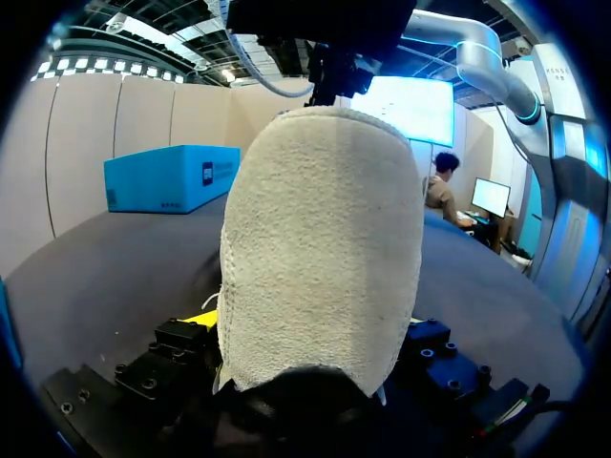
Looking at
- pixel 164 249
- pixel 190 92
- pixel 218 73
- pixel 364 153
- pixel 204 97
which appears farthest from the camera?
pixel 218 73

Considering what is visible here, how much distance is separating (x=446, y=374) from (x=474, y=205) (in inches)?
110.22

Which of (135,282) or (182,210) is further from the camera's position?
(182,210)

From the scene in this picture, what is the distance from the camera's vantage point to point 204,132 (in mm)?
2110

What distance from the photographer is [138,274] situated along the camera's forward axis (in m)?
0.16

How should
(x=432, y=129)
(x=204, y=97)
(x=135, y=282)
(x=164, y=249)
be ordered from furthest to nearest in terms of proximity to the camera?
(x=204, y=97)
(x=432, y=129)
(x=164, y=249)
(x=135, y=282)

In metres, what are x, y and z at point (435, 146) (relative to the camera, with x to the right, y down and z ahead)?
(1.259, -0.833, 1.492)

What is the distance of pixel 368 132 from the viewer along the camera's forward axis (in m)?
0.05

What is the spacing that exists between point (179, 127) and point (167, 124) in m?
0.16

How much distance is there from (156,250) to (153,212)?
0.693 ft

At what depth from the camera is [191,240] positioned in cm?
25.3

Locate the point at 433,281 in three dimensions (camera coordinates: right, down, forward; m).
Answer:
(0.151, 0.056, 0.195)

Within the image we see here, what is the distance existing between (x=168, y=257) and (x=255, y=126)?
97.72 inches

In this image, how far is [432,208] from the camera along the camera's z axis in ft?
5.36

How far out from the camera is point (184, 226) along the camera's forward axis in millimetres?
300

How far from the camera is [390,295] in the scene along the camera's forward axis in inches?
2.06

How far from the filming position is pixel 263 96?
6.787 ft

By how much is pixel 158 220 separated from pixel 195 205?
92mm

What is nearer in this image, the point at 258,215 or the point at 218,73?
the point at 258,215

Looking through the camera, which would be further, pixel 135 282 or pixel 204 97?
pixel 204 97

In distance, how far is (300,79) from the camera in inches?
75.00

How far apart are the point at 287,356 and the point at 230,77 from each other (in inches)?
229.63

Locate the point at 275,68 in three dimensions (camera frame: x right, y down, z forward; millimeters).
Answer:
(-682, -4009, 3639)
